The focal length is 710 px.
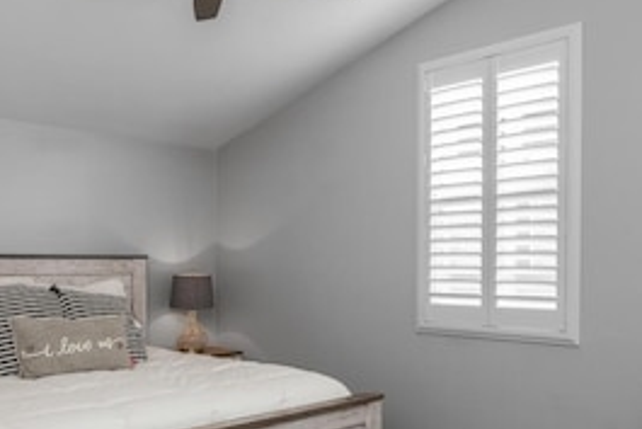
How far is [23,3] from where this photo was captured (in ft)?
10.9

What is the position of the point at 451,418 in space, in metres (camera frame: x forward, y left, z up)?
(3.82, -0.72, -1.13)

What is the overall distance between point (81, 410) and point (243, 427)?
1.97 ft

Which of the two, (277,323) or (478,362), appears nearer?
(478,362)

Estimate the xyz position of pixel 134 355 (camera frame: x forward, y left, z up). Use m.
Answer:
(3.67, 0.99, -0.75)

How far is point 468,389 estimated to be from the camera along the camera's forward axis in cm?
376

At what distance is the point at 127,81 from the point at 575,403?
9.77 ft

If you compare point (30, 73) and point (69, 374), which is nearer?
point (69, 374)

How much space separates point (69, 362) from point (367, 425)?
140 cm

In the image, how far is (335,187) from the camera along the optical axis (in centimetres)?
449

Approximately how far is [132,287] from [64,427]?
2445 millimetres

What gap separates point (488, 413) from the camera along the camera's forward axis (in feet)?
12.0

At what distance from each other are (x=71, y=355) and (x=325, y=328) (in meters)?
1.75

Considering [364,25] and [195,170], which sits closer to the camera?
[364,25]

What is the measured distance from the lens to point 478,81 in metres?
3.85

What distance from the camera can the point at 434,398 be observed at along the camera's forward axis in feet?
12.8

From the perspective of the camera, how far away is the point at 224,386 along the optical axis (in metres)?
2.91

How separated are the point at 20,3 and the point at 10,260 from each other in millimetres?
1517

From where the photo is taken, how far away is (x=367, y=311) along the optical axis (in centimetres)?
426

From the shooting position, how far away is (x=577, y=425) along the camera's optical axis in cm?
334

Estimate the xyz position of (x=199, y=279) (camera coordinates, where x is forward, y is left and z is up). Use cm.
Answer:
(478, 82, -46)

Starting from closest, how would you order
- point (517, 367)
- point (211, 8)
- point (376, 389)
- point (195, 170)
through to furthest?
point (211, 8) → point (517, 367) → point (376, 389) → point (195, 170)

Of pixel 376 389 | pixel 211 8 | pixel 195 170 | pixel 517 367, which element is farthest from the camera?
pixel 195 170
